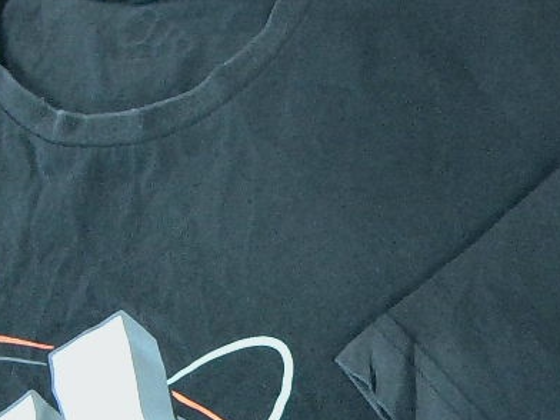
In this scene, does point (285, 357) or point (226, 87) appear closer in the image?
point (285, 357)

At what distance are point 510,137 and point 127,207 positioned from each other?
16.3cm

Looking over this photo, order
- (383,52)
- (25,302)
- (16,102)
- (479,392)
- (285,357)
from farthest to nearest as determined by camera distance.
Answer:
1. (16,102)
2. (25,302)
3. (383,52)
4. (285,357)
5. (479,392)

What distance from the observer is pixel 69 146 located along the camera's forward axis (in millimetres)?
314

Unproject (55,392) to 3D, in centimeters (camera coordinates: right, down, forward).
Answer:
(-9.3, 7.6, 27.9)

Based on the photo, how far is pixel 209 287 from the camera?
268 mm

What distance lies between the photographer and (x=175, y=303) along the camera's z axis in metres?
0.272

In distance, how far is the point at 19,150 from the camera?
12.77 inches

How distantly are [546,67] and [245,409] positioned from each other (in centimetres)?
17.2

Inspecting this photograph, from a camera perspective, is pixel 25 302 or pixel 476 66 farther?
pixel 25 302

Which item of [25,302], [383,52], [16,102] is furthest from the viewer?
[16,102]

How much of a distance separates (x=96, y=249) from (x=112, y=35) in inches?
4.27

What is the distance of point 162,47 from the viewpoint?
31.8 cm

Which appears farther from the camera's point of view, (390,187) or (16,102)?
(16,102)

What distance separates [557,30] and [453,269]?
0.332ft

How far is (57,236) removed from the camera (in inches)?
11.94

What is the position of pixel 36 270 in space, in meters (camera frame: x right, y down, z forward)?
(-0.108, 0.027, 0.302)

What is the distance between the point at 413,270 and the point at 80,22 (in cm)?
21.3

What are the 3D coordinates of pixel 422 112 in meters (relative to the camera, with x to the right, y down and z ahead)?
(0.056, -0.039, 0.259)

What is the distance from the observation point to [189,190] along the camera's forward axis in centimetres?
28.6

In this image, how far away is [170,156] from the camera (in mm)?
294

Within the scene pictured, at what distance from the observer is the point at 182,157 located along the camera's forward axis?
0.291 metres
